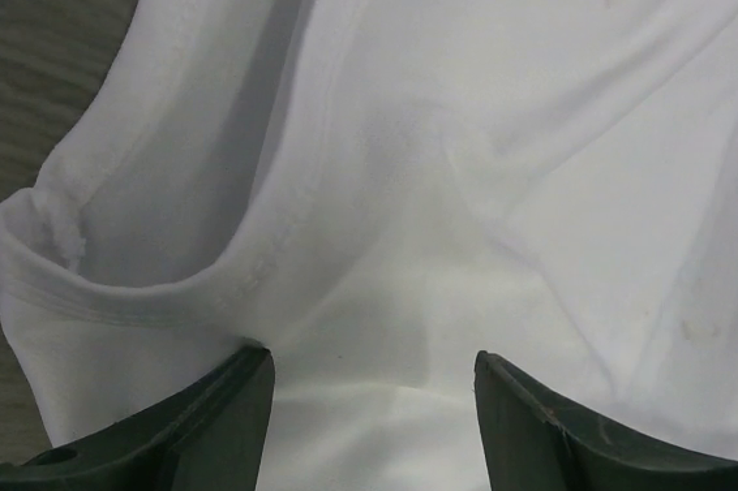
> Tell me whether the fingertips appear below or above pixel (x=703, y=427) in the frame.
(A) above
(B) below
A
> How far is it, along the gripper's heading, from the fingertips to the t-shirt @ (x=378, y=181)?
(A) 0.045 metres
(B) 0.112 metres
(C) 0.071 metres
A
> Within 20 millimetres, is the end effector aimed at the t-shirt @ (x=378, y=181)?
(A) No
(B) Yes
A
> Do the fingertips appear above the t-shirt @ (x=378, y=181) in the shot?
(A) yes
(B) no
B
